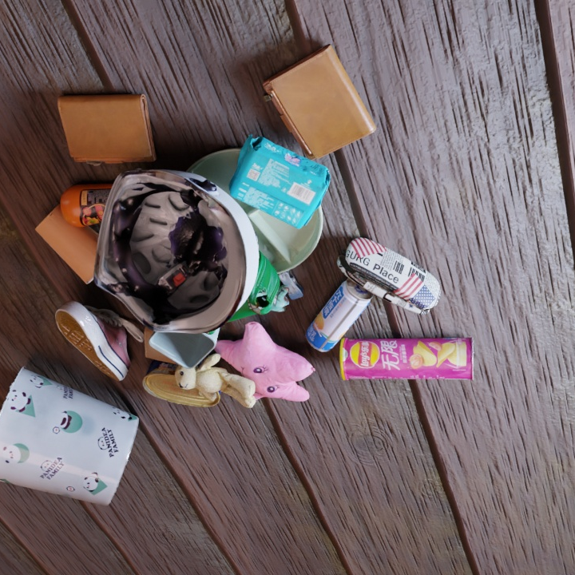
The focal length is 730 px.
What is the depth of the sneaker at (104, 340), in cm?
131.0
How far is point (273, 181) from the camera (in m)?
1.000
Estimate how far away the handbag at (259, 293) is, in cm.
112.6
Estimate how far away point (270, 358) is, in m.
1.236
